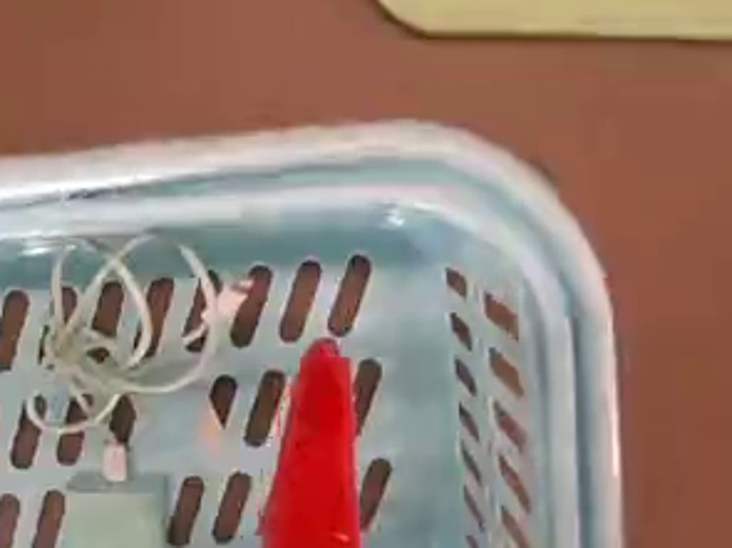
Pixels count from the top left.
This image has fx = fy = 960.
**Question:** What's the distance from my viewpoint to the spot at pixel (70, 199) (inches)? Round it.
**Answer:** Roughly 10 inches from the viewpoint.

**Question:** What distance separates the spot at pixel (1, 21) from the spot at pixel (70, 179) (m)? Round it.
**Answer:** About 0.20 meters, straight-line.

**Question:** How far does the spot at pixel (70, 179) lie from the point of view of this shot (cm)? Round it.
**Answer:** 25 centimeters or so.

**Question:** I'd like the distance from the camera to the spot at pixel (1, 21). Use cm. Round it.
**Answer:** 42 centimeters from the camera.

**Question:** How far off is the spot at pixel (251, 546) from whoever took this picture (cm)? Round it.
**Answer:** Approximately 45 centimeters.

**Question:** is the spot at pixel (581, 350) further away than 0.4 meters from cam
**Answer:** nope

